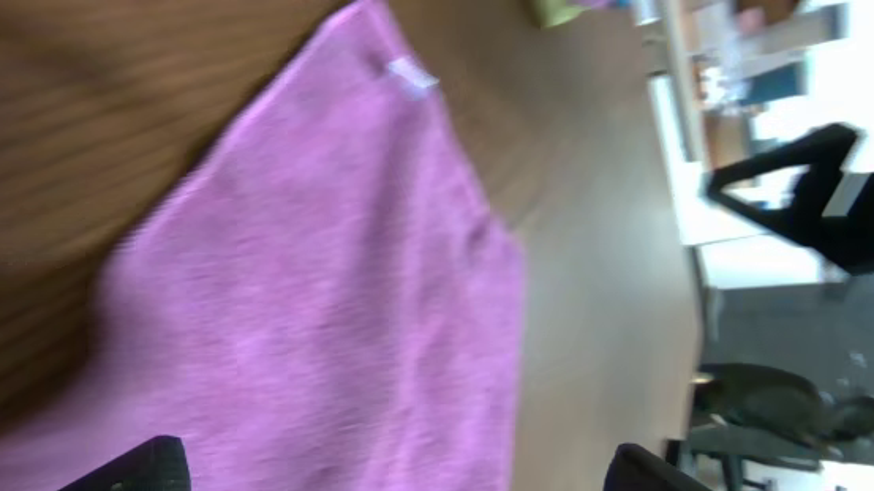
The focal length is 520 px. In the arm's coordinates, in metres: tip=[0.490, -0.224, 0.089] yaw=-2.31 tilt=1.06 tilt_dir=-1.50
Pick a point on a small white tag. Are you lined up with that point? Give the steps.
Small white tag: pixel (422, 81)
Spot straight below the gripper: (148, 441)
Gap right in the picture ≈ 0.107 m
Gap up in the picture ≈ 0.171 m
Picture right, in the arm's axes = (cos(yaw), sin(yaw)) = (cos(-2.31), sin(-2.31)) = (-0.674, -0.739)
Picture up, in the arm's axes = (-sin(yaw), cos(yaw)) = (0.739, -0.674)
Move = gap right · picture right + gap up · picture up = 0.107 · (-0.674, -0.739) + 0.171 · (0.739, -0.674) = (0.054, -0.194) m
Goal = tip + move = (0.490, -0.224) + (0.054, -0.194) = (0.544, -0.418) m
Length of the move = √(0.054² + (-0.194)²) = 0.201 m
Lined up (within 0.02 m)? 0.201 ≥ 0.02, so no
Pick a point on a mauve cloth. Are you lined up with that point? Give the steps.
Mauve cloth: pixel (310, 292)
Spot straight below the gripper: (148, 441)
Gap right in the picture ≈ 0.053 m
Gap up in the picture ≈ 0.054 m
Picture right, in the arm's axes = (cos(yaw), sin(yaw)) = (cos(-2.31), sin(-2.31)) = (-0.674, -0.739)
Picture up, in the arm's axes = (-sin(yaw), cos(yaw)) = (0.739, -0.674)
Move = gap right · picture right + gap up · picture up = 0.053 · (-0.674, -0.739) + 0.054 · (0.739, -0.674) = (0.004, -0.076) m
Goal = tip + move = (0.490, -0.224) + (0.004, -0.076) = (0.494, -0.300) m
Length of the move = √(0.004² + (-0.076)²) = 0.076 m
Lined up (within 0.02 m)? 0.076 ≥ 0.02, so no
